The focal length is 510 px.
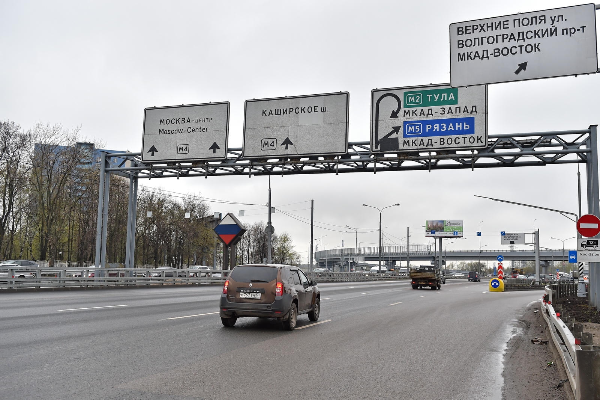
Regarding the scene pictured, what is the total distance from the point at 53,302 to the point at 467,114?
1804cm

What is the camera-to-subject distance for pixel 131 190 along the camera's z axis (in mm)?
31750

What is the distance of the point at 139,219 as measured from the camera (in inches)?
2427

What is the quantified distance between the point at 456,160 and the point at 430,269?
21277 millimetres

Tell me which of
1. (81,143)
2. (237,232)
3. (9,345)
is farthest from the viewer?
(81,143)

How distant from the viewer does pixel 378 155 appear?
24.4 meters

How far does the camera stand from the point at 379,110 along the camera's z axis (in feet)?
78.2

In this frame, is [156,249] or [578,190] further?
[156,249]

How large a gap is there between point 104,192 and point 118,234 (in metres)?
30.1

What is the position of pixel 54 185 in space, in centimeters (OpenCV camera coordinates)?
(-2288, -133, 4728)

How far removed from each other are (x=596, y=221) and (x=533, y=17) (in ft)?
29.3

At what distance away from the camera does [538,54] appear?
33.4ft

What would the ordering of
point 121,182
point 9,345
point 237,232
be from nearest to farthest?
point 9,345
point 237,232
point 121,182

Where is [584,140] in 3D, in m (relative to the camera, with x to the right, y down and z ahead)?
(12.44, -2.59, 22.17)

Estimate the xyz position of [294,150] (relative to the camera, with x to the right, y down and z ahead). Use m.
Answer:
(-0.28, -2.42, 24.56)

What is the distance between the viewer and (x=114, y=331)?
34.6ft

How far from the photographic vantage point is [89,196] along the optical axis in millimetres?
52062

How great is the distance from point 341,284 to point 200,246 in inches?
1237

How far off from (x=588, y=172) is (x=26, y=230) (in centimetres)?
4994

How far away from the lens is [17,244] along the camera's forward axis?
6322cm

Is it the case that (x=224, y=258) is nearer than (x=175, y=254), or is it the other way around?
(x=224, y=258)

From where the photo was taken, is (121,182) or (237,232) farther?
(121,182)

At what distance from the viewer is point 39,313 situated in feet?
43.6
